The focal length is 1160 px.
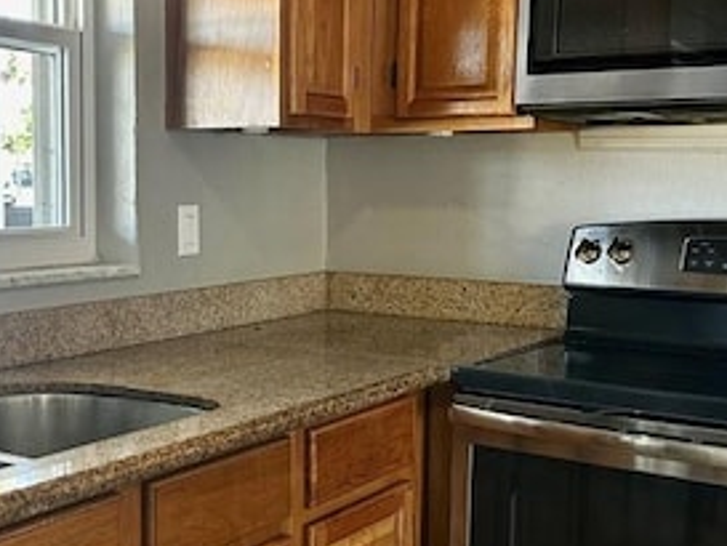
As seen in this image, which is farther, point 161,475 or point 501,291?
point 501,291

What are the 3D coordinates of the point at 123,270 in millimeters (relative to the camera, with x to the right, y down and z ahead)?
(-497, -6, 2360)

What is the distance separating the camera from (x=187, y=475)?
1620 millimetres

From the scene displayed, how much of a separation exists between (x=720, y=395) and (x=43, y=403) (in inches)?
45.2

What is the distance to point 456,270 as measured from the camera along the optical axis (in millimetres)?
2898

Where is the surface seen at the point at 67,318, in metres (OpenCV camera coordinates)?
(-0.58, 0.09, 2.22)

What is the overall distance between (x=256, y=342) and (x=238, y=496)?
76 centimetres

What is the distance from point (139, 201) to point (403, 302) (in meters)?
0.82

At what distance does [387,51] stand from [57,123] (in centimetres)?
77

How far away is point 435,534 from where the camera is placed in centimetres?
231

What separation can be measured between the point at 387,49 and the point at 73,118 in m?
0.73

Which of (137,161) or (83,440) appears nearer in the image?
(83,440)

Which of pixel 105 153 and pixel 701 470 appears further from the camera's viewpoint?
pixel 105 153

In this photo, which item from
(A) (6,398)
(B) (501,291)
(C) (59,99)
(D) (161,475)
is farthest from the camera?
(B) (501,291)

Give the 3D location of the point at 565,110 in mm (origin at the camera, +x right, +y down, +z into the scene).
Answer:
(399, -325, 2397)

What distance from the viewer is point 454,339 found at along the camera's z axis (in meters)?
2.61

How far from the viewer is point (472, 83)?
2.55 metres

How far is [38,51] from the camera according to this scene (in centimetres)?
229

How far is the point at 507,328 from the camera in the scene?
279 centimetres

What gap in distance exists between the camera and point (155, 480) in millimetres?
1561

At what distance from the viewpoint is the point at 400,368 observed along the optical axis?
219cm

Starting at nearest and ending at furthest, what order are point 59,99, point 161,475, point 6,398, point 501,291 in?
point 161,475 → point 6,398 → point 59,99 → point 501,291

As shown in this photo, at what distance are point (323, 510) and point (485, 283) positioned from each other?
104 centimetres
